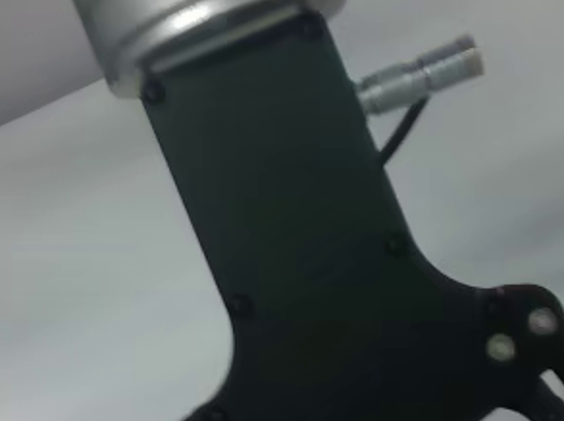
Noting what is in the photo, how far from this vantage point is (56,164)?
0.658m

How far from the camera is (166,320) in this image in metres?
0.501

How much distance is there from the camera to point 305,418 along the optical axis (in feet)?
0.803

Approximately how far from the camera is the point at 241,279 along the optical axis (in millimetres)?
242

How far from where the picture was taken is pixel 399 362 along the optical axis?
9.53 inches

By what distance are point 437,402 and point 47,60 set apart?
1.814 ft

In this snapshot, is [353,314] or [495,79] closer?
[353,314]

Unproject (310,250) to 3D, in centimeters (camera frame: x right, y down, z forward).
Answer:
(0.6, 0.8, 24.0)

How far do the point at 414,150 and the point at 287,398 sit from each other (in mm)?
299

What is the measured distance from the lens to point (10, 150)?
69.6 centimetres

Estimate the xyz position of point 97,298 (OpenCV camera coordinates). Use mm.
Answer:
(-85, 41, 535)

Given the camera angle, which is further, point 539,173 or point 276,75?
point 539,173

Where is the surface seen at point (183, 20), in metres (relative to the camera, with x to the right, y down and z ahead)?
(-0.019, -0.037, 0.228)

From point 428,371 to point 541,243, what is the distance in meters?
0.218

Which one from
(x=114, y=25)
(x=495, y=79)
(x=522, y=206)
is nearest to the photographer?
(x=114, y=25)

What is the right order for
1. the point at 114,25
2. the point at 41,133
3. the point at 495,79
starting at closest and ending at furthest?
the point at 114,25 → the point at 495,79 → the point at 41,133

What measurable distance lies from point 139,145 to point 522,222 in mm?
248

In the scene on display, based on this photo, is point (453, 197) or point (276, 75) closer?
point (276, 75)

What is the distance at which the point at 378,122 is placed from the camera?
559 mm

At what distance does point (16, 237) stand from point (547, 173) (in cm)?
28.1

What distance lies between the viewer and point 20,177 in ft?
2.171

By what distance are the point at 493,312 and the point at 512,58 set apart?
0.338 metres

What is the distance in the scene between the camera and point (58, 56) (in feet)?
2.453
